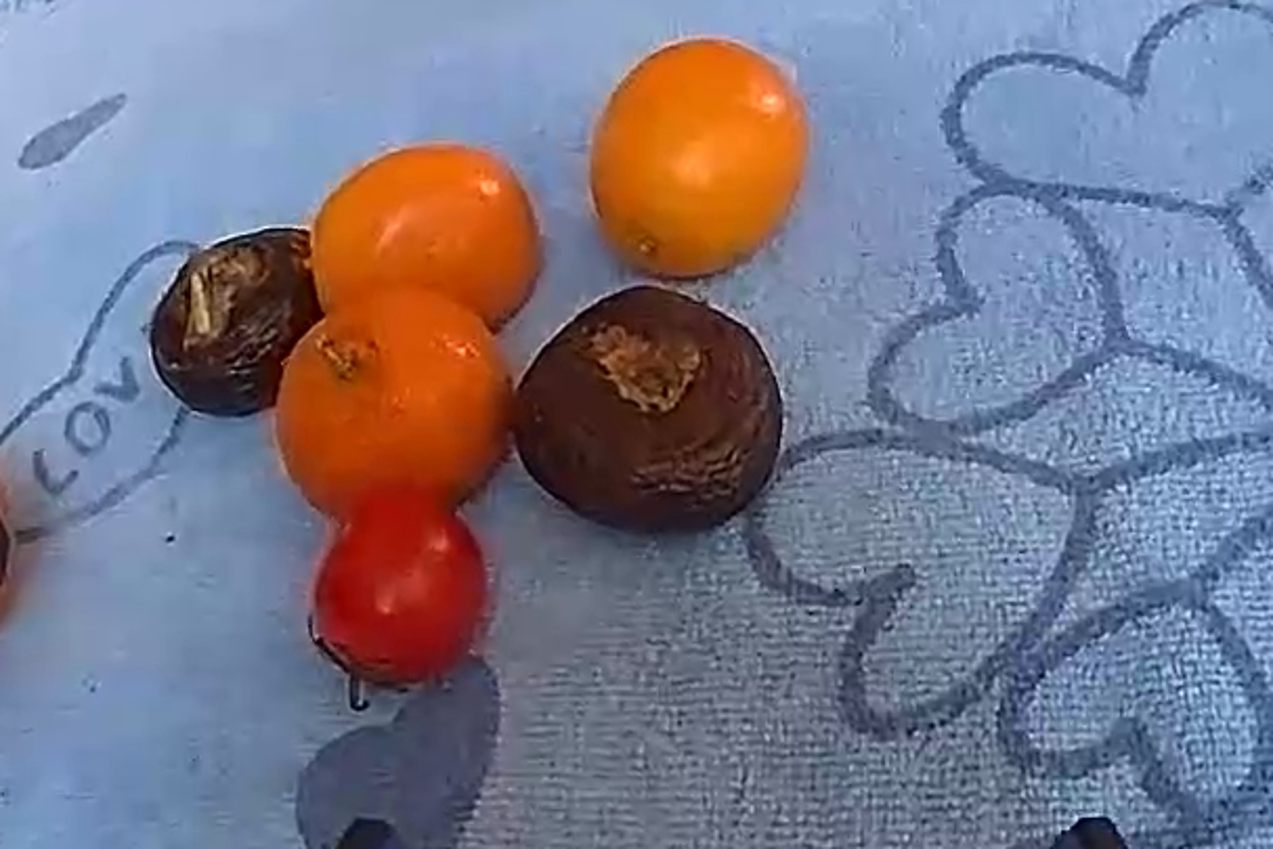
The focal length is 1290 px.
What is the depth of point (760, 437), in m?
0.185
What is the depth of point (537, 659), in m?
0.186
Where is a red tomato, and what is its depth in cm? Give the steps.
Position in the image: (401, 581)
Edges: (358, 679), (443, 508)
Size in pixels = √((443 - 358)² + (679 - 508)²) = 191 px
Actual size ≈ 2.8 cm
Depth = focal length · actual size / size in pixels = 1290 · 2.8 / 191 = 18.9 cm
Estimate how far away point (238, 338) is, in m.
0.223
